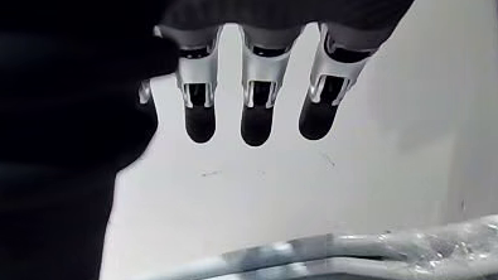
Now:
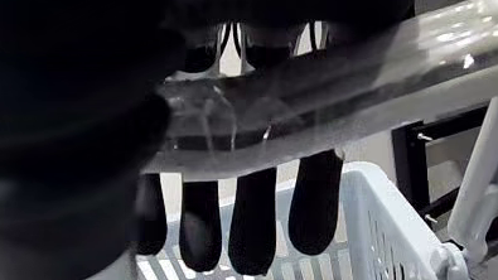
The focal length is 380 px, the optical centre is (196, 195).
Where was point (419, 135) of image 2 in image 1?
out of view
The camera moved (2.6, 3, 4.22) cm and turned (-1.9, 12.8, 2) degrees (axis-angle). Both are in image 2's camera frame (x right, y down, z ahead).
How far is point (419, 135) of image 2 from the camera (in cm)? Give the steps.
Match in image 1: out of view, so can't triangulate
Estimated depth ≈ 69.8 cm
